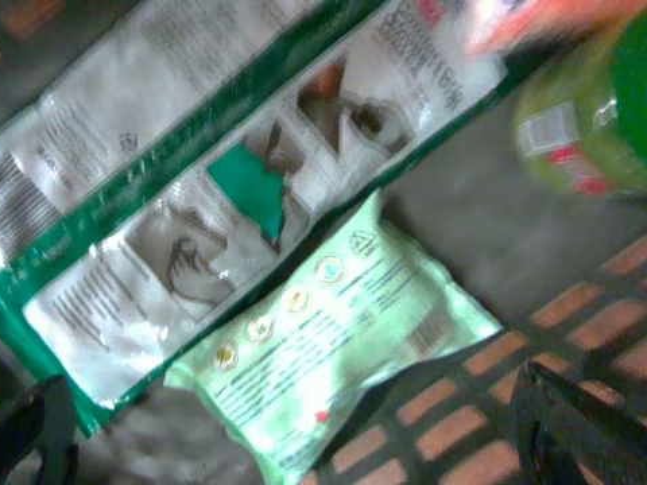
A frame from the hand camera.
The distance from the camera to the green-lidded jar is 15.3 cm.
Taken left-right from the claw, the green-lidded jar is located 11.8 cm to the right.
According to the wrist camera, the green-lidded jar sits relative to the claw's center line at 4.9 cm up.
